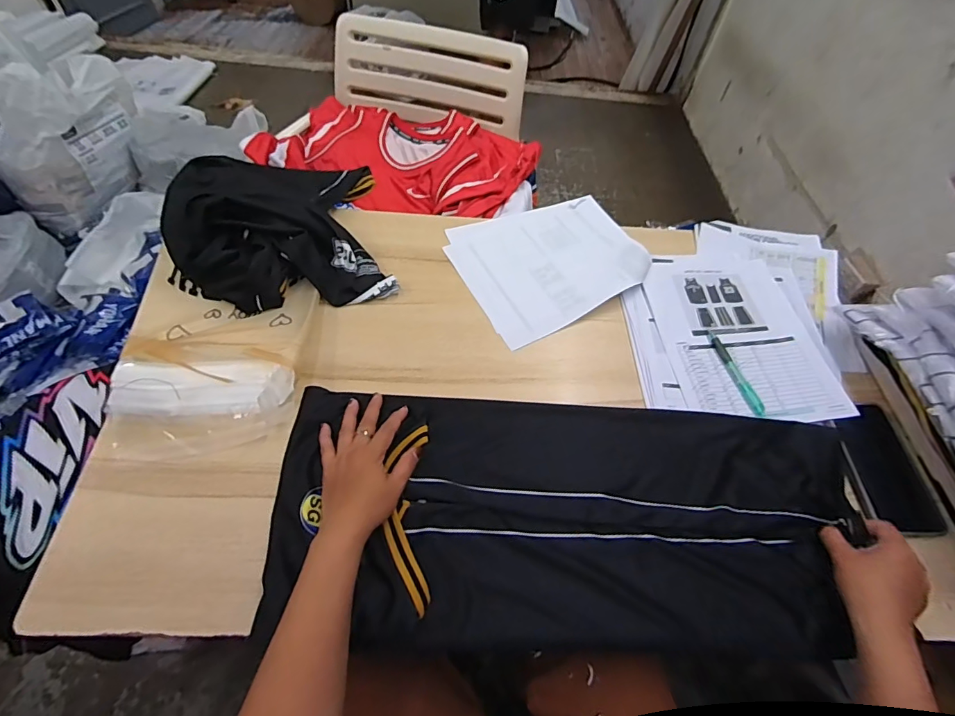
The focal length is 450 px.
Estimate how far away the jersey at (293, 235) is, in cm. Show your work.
Edge pixels: (171, 280), (396, 280)
Actual size across the view ≈ 32.2 cm
Apparent size = 396 - 171 = 225 px
Depth = focal length · actual size / apparent size = 450 · 32.2 / 225 = 64.4 cm
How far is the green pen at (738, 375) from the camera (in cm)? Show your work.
Edge pixels: (708, 333), (764, 417)
Actual size across the view ≈ 13.9 cm
Apparent size = √((764 - 708)² + (417 - 333)²) = 101 px
Depth = focal length · actual size / apparent size = 450 · 13.9 / 101 = 61.9 cm
